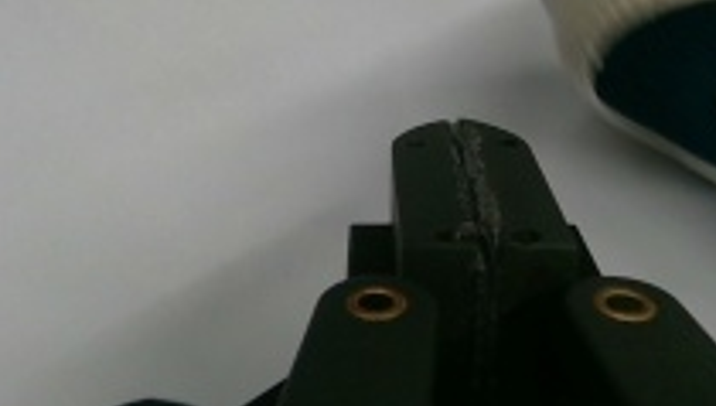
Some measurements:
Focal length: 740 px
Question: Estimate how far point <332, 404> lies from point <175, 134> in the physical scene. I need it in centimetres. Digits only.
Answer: 13.2

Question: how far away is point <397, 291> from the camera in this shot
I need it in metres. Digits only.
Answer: 0.074

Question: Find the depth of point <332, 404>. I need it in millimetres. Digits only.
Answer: 60

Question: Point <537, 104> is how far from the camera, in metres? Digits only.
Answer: 0.181

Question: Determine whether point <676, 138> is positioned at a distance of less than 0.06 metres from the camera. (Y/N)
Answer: N.

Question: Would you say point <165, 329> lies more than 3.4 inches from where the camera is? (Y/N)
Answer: Y.

